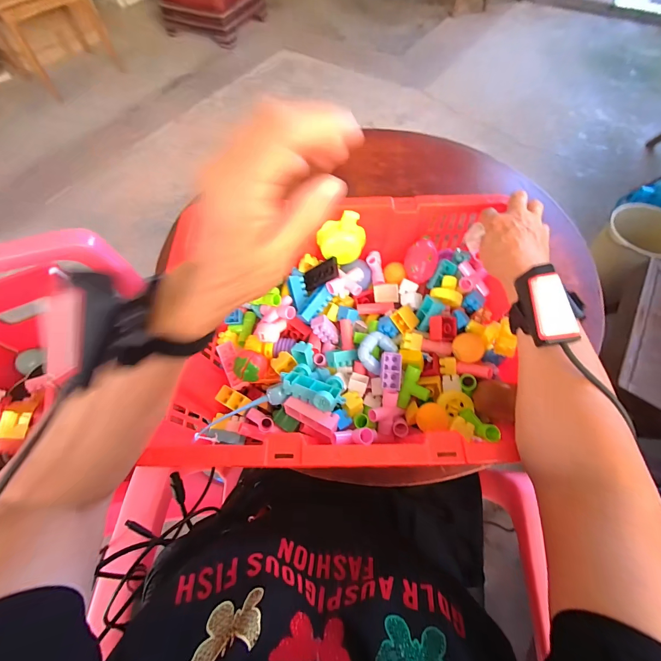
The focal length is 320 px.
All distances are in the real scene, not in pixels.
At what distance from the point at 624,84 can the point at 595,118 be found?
256 mm

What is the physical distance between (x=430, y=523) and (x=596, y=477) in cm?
25.0

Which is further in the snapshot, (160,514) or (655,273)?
(655,273)

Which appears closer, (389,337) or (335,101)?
(389,337)

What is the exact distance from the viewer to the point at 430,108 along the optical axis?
1.646 metres

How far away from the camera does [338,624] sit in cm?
23.2

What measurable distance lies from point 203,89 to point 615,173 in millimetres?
2163

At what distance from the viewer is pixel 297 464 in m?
0.298

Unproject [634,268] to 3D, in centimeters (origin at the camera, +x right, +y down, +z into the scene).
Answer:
(82.1, -16.8, 86.4)

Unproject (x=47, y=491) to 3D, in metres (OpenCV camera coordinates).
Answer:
(-0.194, 0.111, 0.219)

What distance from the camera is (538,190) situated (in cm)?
65.3

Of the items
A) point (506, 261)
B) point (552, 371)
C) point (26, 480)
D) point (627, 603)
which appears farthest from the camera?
point (506, 261)

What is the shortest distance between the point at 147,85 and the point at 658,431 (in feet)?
9.151

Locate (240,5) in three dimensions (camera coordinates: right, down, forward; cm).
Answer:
(-51.5, -186.0, 183.2)

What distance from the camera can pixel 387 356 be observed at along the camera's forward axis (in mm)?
430

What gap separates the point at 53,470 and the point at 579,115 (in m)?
2.341

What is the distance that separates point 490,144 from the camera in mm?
1486

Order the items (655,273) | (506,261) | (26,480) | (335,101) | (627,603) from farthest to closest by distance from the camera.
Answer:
(335,101)
(655,273)
(506,261)
(26,480)
(627,603)

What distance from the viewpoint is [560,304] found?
27.6 centimetres

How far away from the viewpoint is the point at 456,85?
5.965 feet

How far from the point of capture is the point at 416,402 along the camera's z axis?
42.2 cm

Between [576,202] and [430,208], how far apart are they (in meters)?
1.484

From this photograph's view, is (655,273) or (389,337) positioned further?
(655,273)
